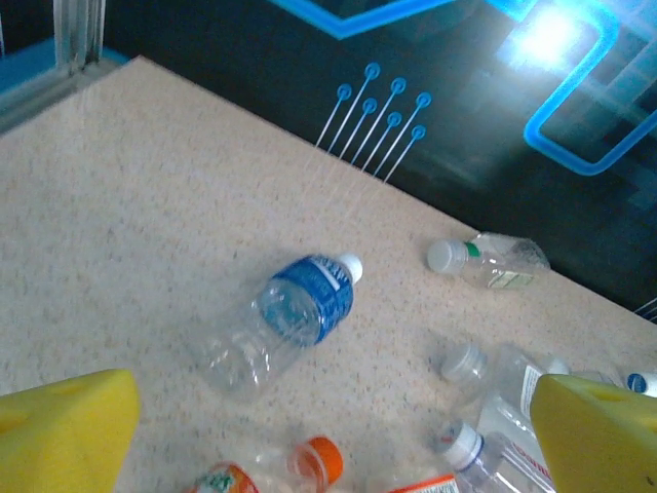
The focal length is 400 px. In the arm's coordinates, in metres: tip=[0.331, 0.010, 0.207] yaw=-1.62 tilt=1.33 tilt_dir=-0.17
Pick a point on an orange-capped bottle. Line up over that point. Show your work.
Orange-capped bottle: at (313, 464)
Spot straight below the gripper: below the picture
Error right in the picture ≈ 0.066 m
Error up in the picture ≈ 0.042 m
Picture right, in the arm's axes = (cos(yaw), sin(yaw)) = (cos(-1.62), sin(-1.62)) = (-0.049, -0.999)
Picture up, in the arm's axes = (-sin(yaw), cos(yaw)) = (0.999, -0.049)
Move = error right × picture right + error up × picture up = 0.066 × (-0.049, -0.999) + 0.042 × (0.999, -0.049) = (0.039, -0.068) m
New position = tip + move = (0.331, 0.010) + (0.039, -0.068) = (0.370, -0.058) m
Length of the move = √(0.039² + (-0.068)²) = 0.078 m
Lined up before the move (within 0.02 m)? 0.078 ≥ 0.02, so no
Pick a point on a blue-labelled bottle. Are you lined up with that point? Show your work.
Blue-labelled bottle: at (303, 308)
Spot straight below the gripper: below the picture
Error right in the picture ≈ 0.040 m
Error up in the picture ≈ 0.131 m
Picture right, in the arm's axes = (cos(yaw), sin(yaw)) = (cos(-1.62), sin(-1.62)) = (-0.049, -0.999)
Picture up, in the arm's axes = (-sin(yaw), cos(yaw)) = (0.999, -0.049)
Move = error right × picture right + error up × picture up = 0.040 × (-0.049, -0.999) + 0.131 × (0.999, -0.049) = (0.129, -0.046) m
New position = tip + move = (0.331, 0.010) + (0.129, -0.046) = (0.460, -0.036) m
Length of the move = √(0.129² + (-0.046)²) = 0.137 m
Lined up (within 0.02 m)? 0.137 ≥ 0.02, so no
